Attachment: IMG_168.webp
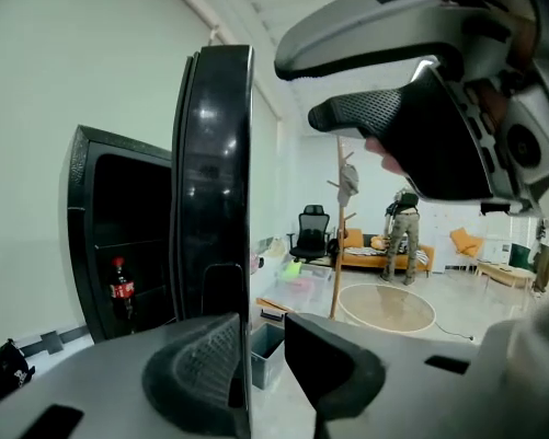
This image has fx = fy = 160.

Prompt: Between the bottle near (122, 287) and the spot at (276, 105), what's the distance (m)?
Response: 2.76

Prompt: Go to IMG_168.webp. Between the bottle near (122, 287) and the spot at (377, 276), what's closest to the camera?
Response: bottle near (122, 287)

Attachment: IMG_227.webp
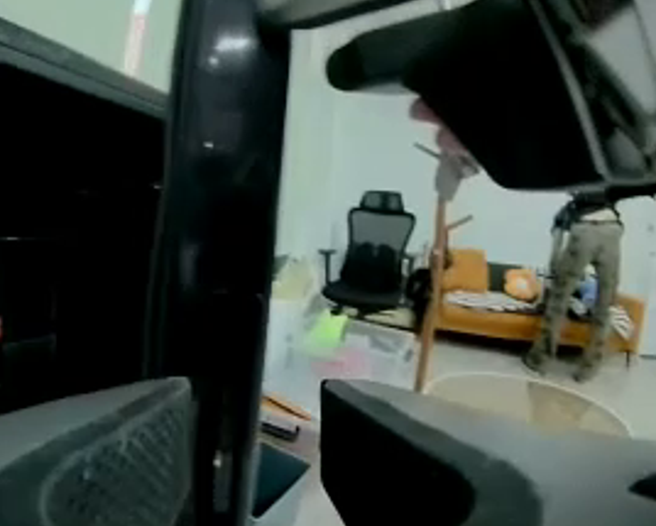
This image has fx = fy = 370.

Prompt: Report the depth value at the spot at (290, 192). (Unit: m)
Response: 2.63

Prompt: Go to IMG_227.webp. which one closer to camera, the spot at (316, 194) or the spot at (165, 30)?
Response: spot at (165, 30)

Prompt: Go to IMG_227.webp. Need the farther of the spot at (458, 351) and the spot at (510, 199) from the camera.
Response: spot at (510, 199)

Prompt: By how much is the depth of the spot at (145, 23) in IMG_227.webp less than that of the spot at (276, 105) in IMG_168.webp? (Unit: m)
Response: 1.35

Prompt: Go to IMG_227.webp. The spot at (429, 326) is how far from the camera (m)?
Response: 1.14

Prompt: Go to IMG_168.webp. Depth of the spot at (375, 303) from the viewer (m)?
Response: 1.02

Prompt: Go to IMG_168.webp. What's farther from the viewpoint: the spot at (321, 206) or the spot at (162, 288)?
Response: spot at (321, 206)

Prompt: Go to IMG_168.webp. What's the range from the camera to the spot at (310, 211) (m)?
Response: 2.78

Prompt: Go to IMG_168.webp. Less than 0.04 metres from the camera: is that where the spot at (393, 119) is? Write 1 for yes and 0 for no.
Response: 0

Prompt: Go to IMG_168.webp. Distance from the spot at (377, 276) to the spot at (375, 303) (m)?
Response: 1.63

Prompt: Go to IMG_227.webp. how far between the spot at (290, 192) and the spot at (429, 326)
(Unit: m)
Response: 1.75

